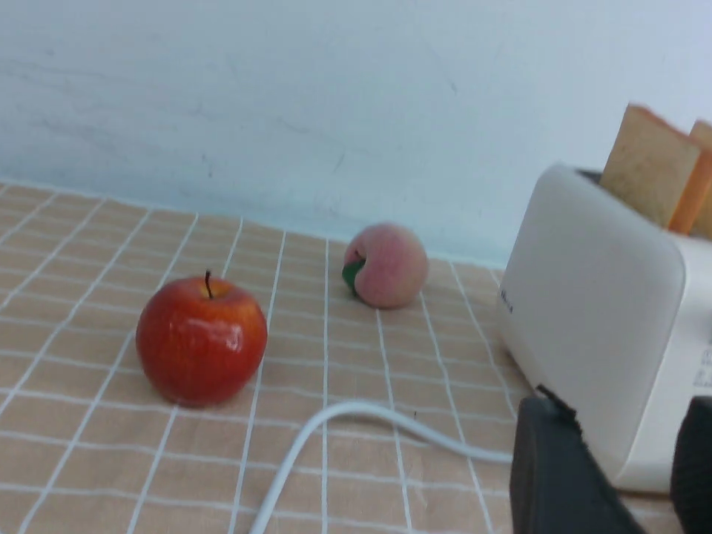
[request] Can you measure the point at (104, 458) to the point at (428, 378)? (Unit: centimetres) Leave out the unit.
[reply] 23.6
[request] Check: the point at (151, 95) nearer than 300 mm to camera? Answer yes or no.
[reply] No.
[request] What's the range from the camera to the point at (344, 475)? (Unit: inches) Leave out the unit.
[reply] 14.4
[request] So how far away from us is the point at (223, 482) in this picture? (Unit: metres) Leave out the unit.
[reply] 0.334
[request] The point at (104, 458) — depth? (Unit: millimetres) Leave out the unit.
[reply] 326
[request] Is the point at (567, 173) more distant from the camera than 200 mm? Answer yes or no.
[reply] Yes.
